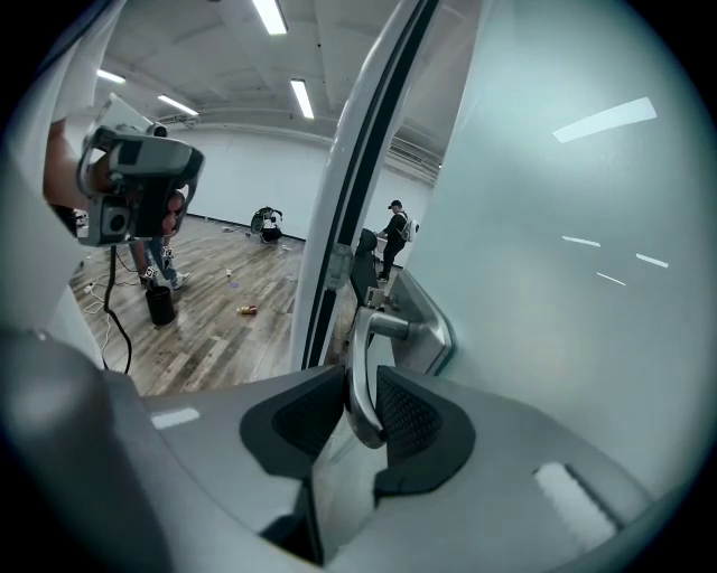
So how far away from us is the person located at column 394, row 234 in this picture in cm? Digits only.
297

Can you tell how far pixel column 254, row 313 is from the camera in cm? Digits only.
150

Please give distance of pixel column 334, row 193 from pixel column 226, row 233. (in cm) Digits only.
439

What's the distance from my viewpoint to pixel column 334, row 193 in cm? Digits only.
22

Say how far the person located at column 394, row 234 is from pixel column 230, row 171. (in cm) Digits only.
455

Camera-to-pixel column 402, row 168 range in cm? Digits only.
335

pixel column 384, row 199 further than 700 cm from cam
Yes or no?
no

